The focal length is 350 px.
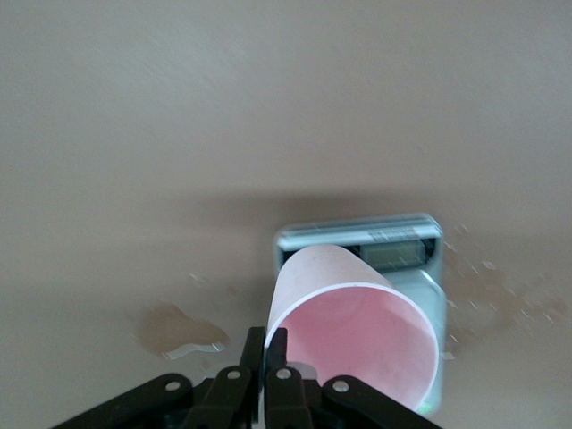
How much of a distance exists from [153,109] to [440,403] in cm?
41.7

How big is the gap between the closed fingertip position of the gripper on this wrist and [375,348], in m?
0.070

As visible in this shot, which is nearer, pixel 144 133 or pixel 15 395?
pixel 144 133

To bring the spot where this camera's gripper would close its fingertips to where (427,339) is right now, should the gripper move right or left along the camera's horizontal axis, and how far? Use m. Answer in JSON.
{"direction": "right", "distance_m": 0.074}

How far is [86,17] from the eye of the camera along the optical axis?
25.4cm

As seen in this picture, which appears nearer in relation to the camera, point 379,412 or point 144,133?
point 379,412

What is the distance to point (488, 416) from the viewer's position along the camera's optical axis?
0.394 m

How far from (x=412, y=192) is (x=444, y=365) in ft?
0.647

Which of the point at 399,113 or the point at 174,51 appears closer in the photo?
the point at 174,51

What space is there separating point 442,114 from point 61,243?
348 millimetres

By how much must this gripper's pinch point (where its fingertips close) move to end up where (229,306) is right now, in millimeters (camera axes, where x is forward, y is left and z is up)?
(161, 46, -20)

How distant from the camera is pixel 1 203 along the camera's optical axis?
280mm

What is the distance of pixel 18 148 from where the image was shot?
0.890ft

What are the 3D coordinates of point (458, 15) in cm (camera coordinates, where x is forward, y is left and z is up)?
(28.1, -13.9, 16.6)

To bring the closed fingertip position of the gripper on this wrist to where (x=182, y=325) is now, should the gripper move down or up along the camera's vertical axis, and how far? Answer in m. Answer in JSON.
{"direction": "down", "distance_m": 0.039}

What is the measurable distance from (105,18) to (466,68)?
11.43 inches

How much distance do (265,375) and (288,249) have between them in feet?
0.570

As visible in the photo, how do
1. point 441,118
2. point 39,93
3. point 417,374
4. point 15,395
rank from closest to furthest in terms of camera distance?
1. point 417,374
2. point 39,93
3. point 441,118
4. point 15,395

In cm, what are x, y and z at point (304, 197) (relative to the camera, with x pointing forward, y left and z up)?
(30.6, -1.4, 1.8)

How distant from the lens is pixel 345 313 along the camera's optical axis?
9.10 inches

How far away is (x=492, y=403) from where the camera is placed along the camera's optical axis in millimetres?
390

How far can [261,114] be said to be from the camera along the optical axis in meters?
0.285

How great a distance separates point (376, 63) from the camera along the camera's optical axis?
0.284m

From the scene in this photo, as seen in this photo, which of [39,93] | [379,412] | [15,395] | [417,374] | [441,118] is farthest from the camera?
[15,395]

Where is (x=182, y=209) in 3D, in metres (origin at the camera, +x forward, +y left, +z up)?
(0.298, 0.091, 0.008)

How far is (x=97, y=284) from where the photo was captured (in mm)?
306

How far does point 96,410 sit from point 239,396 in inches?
1.60
